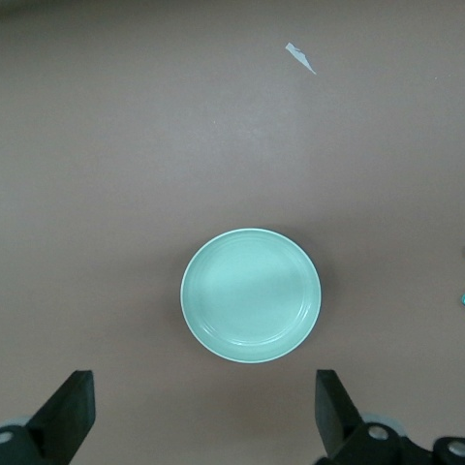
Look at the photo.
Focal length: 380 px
<question>How far is it, along the gripper's heading, from the fingertips to the green plate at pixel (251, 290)? Roughly is fine. Tell me briefly.</question>
<answer>Estimated 38 centimetres.</answer>
<question>Where does the green plate sit, left or right, with respect to the gripper? Tell me briefly.</question>
<answer>Right, no doubt.</answer>
